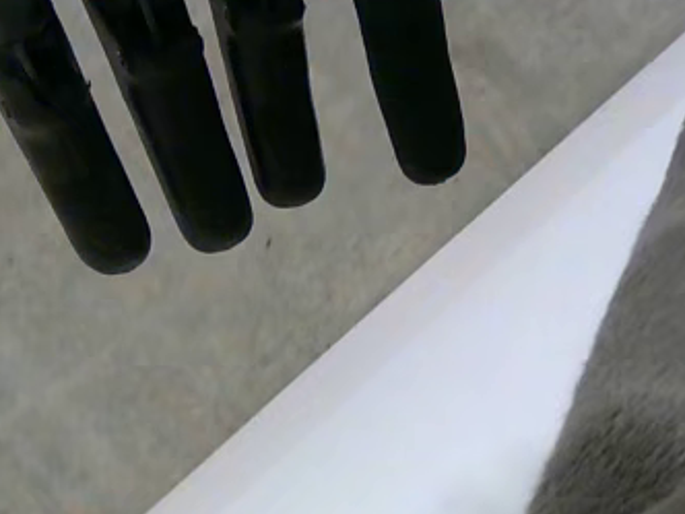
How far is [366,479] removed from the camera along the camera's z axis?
0.431 m

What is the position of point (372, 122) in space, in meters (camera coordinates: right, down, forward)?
(0.026, -0.111, 0.691)

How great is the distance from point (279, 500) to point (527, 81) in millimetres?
426

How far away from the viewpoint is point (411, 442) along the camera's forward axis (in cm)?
43.2

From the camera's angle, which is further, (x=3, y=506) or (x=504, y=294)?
(x=3, y=506)

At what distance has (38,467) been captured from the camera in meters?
0.658

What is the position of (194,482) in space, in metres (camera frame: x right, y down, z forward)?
(-0.117, 0.179, 0.637)

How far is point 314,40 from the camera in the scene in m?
0.680

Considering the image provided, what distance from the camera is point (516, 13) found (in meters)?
0.707

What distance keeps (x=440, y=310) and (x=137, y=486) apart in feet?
0.995

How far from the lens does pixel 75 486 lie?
2.175ft

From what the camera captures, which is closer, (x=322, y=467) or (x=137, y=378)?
(x=322, y=467)

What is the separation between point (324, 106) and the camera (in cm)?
68.4

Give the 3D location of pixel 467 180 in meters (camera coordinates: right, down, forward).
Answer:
(0.109, -0.065, 0.707)

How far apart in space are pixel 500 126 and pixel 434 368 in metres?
0.293

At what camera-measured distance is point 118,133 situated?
2.159 feet

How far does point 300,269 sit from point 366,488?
29.1 cm

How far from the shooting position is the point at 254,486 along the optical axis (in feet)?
1.743

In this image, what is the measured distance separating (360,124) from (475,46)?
12.1cm

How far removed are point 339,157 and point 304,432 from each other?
9.68 inches
